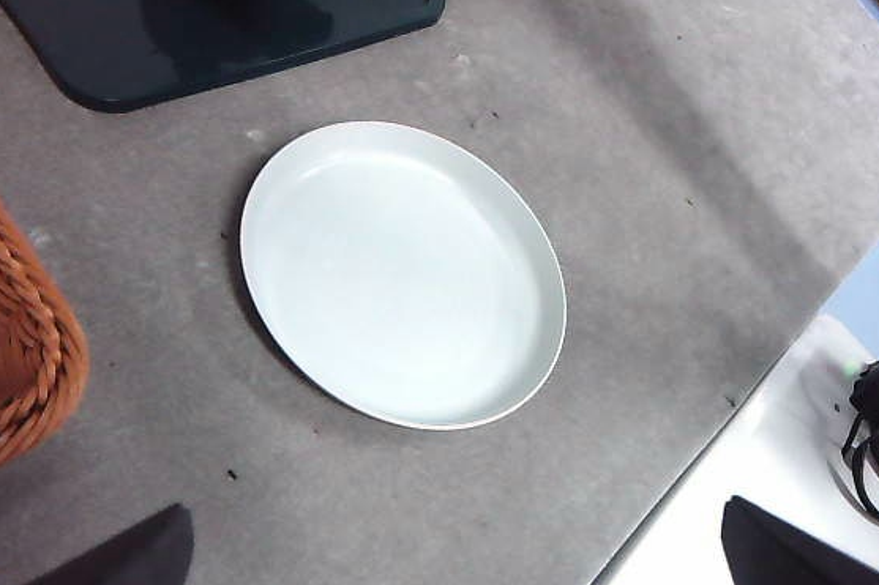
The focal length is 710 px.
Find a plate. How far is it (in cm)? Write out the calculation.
Position in the image: (404, 279)
Edge pixels: (279, 151), (528, 400)
Apparent size = √((528 - 279)² + (400 - 151)²) = 352 px
True size ≈ 18.8 cm
Depth = focal length · true size / apparent size = 710 · 18.8 / 352 = 37.9 cm
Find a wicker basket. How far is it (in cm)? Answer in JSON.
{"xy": [14, 346], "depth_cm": 25.4}
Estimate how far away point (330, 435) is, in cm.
34.4
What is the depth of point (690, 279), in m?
0.510
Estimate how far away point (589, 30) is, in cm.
58.2
